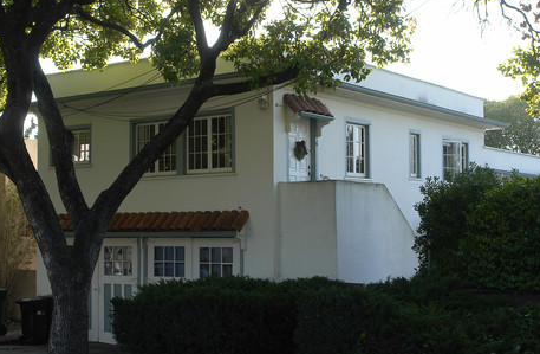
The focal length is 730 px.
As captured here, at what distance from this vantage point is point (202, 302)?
11667mm

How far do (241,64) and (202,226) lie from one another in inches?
151

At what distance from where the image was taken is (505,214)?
11800 millimetres

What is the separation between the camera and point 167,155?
1670 centimetres

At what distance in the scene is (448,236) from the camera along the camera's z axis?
12955mm

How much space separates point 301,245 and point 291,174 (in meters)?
1.58

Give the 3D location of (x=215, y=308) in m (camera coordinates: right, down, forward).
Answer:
(-0.85, 2.06, 11.50)

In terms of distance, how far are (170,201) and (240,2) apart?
5047mm

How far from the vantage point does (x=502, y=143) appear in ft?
149

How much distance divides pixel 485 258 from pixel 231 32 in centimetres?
573

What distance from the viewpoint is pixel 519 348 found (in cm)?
872

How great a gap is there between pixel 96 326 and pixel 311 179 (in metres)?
6.43

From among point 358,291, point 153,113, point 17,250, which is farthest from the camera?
point 17,250

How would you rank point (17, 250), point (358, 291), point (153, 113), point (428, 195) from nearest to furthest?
point (358, 291) → point (428, 195) → point (153, 113) → point (17, 250)

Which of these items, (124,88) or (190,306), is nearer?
(190,306)

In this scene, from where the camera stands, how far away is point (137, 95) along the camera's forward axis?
55.8ft

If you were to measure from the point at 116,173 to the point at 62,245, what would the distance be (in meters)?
6.80

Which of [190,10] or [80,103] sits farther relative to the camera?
[80,103]

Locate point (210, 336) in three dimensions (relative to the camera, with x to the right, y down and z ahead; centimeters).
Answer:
(-93, 252, 1154)

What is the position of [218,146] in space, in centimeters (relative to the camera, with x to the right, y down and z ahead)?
(-112, -66, 1583)

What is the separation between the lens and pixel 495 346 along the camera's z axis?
29.1 ft

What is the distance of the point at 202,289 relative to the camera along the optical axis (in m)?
11.9

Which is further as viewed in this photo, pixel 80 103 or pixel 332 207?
pixel 80 103
